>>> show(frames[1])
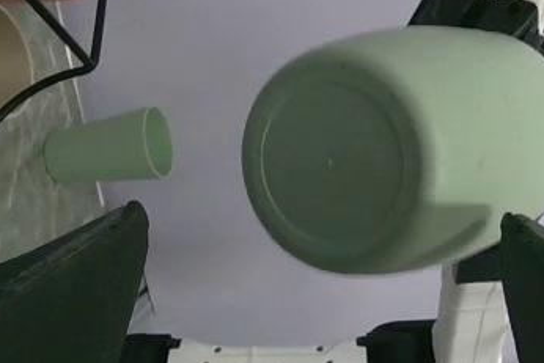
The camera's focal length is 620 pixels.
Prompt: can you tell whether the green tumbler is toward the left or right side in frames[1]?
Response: Left.

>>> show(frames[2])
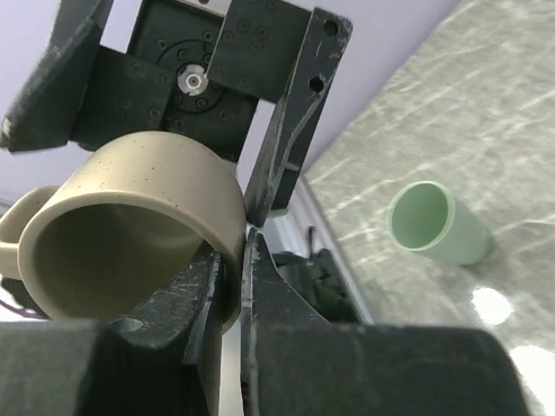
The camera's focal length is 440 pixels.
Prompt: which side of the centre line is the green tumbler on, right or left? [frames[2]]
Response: Right.

